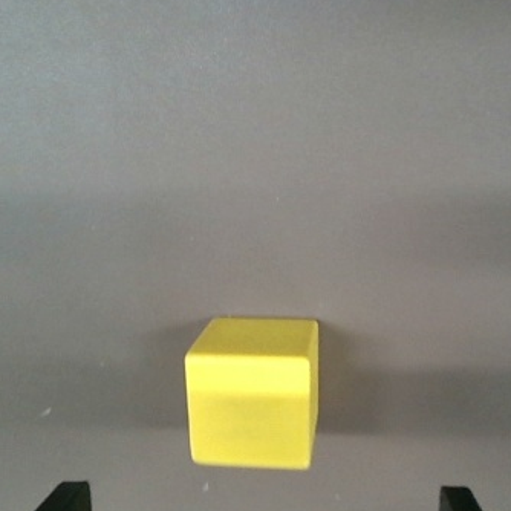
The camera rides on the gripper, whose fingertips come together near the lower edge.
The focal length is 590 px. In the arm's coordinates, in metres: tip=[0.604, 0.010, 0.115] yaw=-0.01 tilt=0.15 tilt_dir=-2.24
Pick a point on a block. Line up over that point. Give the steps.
Block: pixel (253, 367)
Spot straight below the gripper: (297, 393)
Offset right in the image: about -0.017 m
Offset up in the image: about 0.011 m
Image right, in the arm's axes = (cos(yaw), sin(yaw)) = (cos(-0.01), sin(-0.01)) = (1.000, -0.010)
Image up, in the arm's axes = (-sin(yaw), cos(yaw)) = (0.010, 1.000)
Move = offset right * image right + offset up * image up = -0.017 * (1.000, -0.010) + 0.011 * (0.010, 1.000) = (-0.017, 0.011) m
Goal = tip + move = (0.604, 0.010) + (-0.017, 0.011) = (0.587, 0.021) m
Length of the move = sqrt((-0.017)^2 + 0.011^2) = 0.02025 m
Lined up already (within 0.02 m)? 0.02025 >= 0.02, so no
